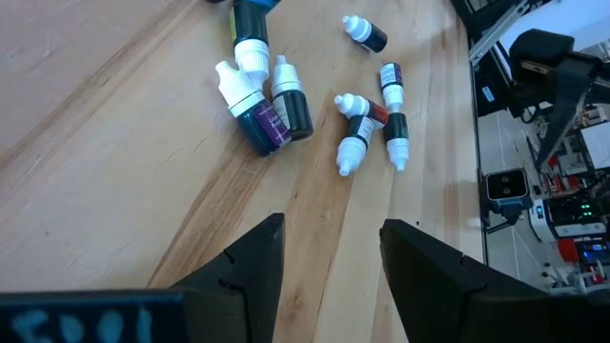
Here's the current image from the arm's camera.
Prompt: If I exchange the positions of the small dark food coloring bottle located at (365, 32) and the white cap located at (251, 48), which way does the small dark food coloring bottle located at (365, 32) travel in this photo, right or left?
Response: Left

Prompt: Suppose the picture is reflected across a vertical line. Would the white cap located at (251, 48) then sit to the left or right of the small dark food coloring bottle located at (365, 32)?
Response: Right

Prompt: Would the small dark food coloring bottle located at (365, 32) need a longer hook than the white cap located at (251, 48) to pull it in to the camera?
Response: Yes

